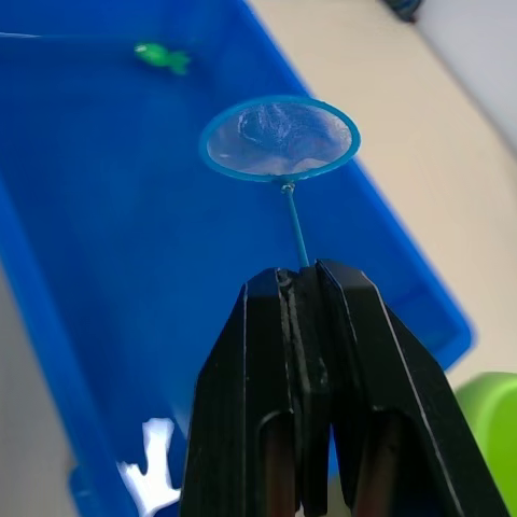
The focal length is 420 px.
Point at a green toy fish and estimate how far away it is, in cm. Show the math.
Location: (155, 54)
Edge pixels: (134, 47), (186, 65)
Size in pixels = sqrt((186 - 134)^2 + (65 - 47)^2) = 55 px
True size ≈ 3.8 cm
Depth = focal length * true size / size in pixels = 420 * 3.8 / 55 = 29.0 cm
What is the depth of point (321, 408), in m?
0.06
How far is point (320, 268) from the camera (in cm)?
8.6
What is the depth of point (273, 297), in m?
0.07
